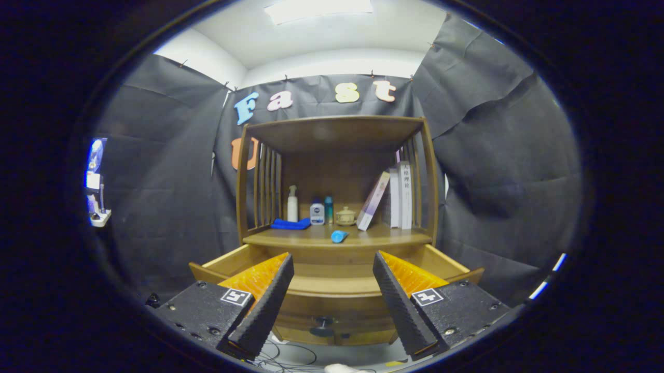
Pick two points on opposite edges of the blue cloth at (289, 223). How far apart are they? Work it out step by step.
Physical size ~ 15.6 cm
Edge pixels: (270, 224), (310, 223)
Apparent size = sqrt((310 - 270)**2 + (224 - 223)**2) = 40 px
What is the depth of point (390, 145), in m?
0.651
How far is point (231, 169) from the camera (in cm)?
106.2
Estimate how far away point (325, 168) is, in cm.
75.7
